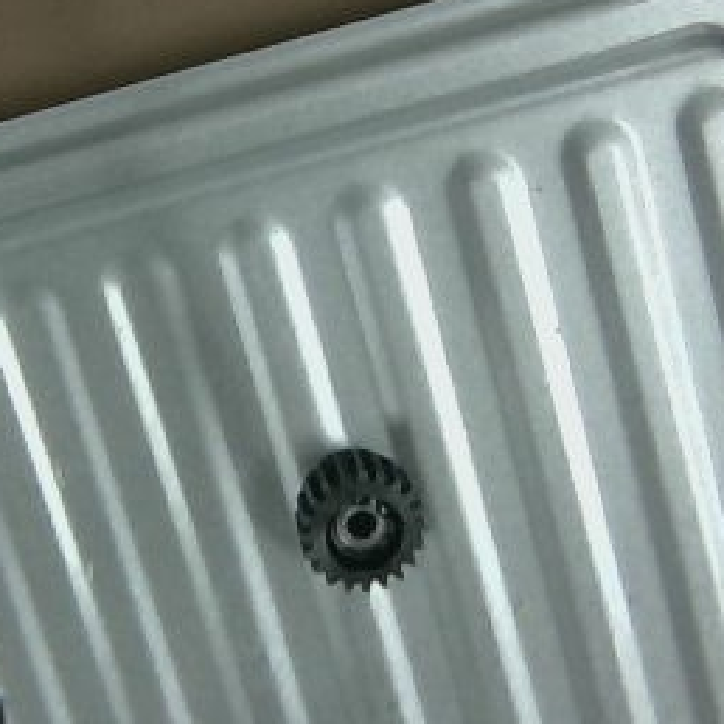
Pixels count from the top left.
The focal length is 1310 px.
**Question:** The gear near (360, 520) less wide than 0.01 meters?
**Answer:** Nope

